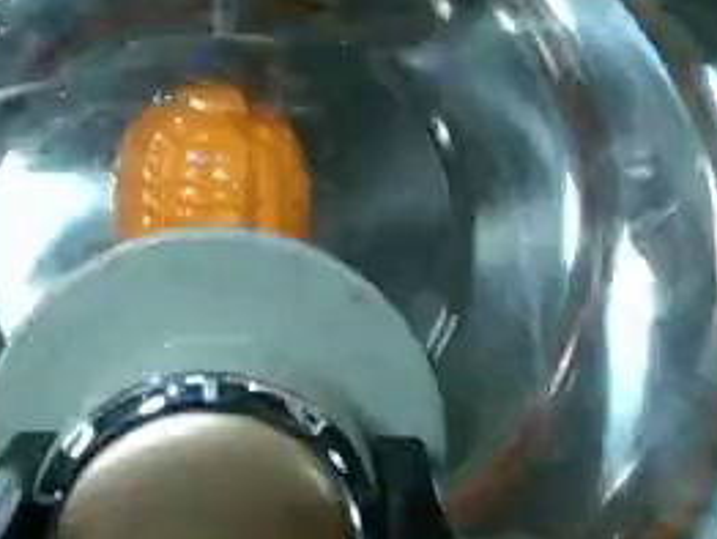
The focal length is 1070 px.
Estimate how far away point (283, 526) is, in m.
0.122
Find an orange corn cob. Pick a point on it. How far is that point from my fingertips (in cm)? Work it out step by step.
Where the fingertips would meet: at (222, 488), depth: about 15.6 cm
Orange corn cob: at (212, 168), depth: about 22.1 cm
Ahead = object depth - fingertip depth = 22.1 - 15.6 = 6.5 cm
Right of the fingertips: about -0.5 cm
Down from the fingertips: about -4.6 cm
Total distance = sqrt(ahead^2 + right^2 + down^2) = sqrt(6.5^2 + (-0.5)^2 + (-4.6)^2) = 8.0 cm
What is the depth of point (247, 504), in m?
0.122
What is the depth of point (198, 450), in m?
0.122
